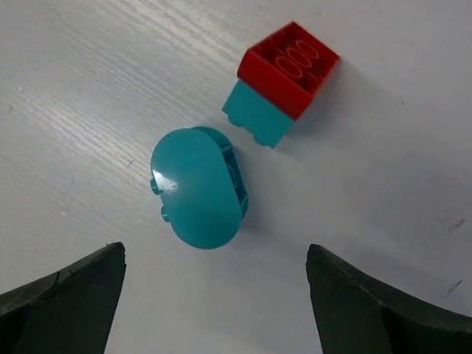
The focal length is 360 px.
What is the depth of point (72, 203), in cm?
22.7
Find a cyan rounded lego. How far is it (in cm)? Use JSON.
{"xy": [199, 188], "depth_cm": 17.6}
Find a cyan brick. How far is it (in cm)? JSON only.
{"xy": [255, 115], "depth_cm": 16.3}
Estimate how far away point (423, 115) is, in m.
0.179
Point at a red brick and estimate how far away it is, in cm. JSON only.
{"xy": [287, 63], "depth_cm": 14.9}
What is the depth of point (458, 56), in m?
0.169
